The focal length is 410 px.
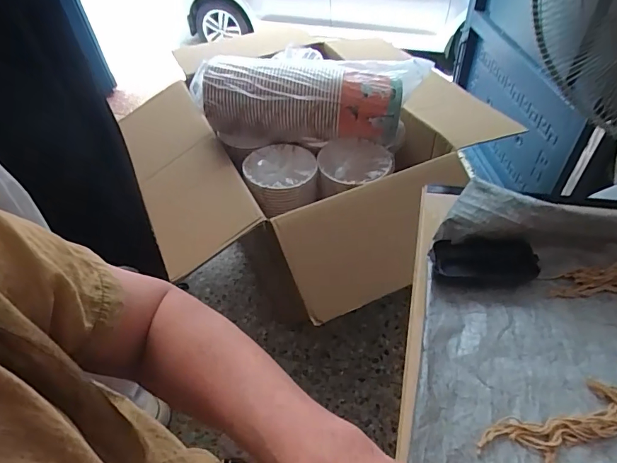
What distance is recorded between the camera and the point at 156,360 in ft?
0.983

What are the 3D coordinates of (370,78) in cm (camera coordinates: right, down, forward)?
(14.0, -34.6, 93.7)

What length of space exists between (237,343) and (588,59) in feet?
3.891

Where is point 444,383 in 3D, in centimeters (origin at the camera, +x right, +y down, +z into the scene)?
(13.1, 14.6, 39.7)

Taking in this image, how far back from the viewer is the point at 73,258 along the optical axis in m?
0.273

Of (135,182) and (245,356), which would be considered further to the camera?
(135,182)

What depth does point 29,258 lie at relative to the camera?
0.237 metres

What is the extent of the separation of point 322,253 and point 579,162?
2.564 ft

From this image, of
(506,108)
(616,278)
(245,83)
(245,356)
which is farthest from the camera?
(506,108)

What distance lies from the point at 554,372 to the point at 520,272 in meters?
0.113

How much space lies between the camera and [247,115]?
2.950 feet

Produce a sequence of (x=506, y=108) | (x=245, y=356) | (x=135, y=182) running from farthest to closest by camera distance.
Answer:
(x=506, y=108) → (x=135, y=182) → (x=245, y=356)

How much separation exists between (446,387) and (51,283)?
0.342 meters

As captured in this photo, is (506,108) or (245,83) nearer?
(245,83)

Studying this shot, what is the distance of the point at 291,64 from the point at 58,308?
83.3 cm

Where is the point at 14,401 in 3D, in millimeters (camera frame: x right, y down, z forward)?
(-142, 82, 200)

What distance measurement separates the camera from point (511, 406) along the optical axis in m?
0.382

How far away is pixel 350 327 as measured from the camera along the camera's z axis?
3.722ft

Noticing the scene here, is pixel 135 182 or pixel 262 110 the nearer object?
pixel 262 110

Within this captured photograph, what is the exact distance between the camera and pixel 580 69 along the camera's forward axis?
1.070 meters

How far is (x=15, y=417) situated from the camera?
20.0 cm

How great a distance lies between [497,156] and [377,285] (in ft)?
3.096

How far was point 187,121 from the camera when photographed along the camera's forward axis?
3.306 feet
